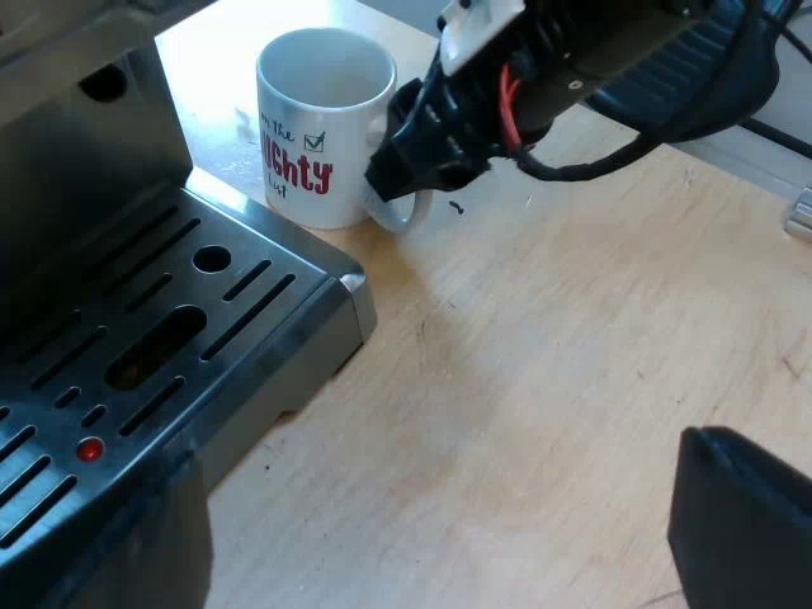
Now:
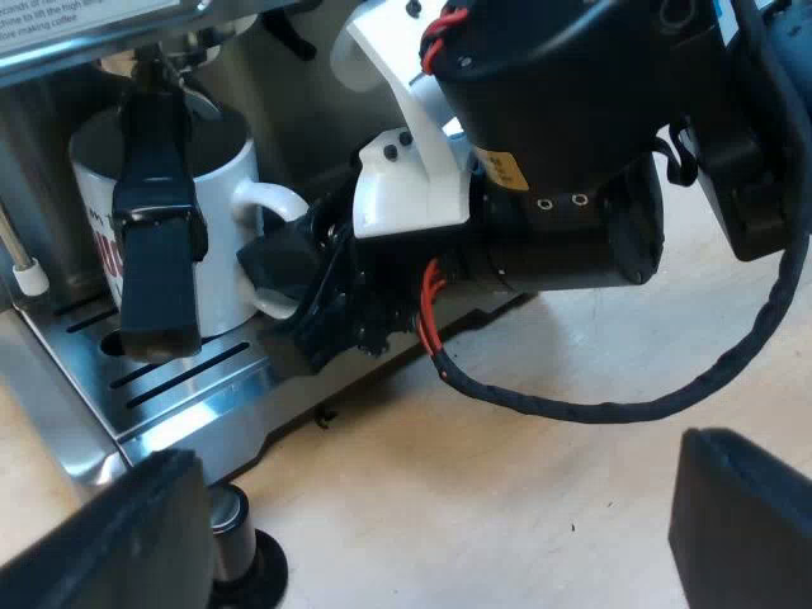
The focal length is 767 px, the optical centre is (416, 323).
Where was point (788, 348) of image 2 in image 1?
[629, 370]
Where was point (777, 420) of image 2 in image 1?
[631, 469]
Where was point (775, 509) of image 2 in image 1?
on the gripper
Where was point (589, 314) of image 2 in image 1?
[416, 370]
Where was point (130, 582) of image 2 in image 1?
on the gripper
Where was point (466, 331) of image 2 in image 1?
[275, 429]
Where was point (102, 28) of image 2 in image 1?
out of view
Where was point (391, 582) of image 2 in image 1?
out of view
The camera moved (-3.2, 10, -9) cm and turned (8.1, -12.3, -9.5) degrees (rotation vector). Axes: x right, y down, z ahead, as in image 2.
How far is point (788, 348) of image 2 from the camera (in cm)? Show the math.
Match in image 1: (629, 370)
Lens distortion: small
With the camera's turn undone = (629, 370) rotated by (-8.1, 12.3, 9.5) degrees = (806, 543)
Parallax in y = 543 - 348 = 195 px
Pixels from centre = 543 - 323 = 220 px
Depth = (focal length * move down - pixels from centre * move ahead) / parallax = (767 * 10 - 220 * (-9)) / 195 = (7670 - (-1980)) / 195 = 9650 / 195 = 49.5 cm
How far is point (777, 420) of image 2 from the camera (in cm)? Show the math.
Match in image 1: (631, 469)
Lens distortion: small
With the camera's turn undone = (631, 469) rotated by (-8.1, 12.3, 9.5) degrees = (795, 657)
Parallax in y = 657 - 420 = 237 px
Pixels from centre = 657 - 323 = 334 px
Depth = (focal length * move down - pixels from centre * move ahead) / parallax = (767 * 10 - 334 * (-9)) / 237 = (7670 - (-3006)) / 237 = 10676 / 237 = 45.0 cm
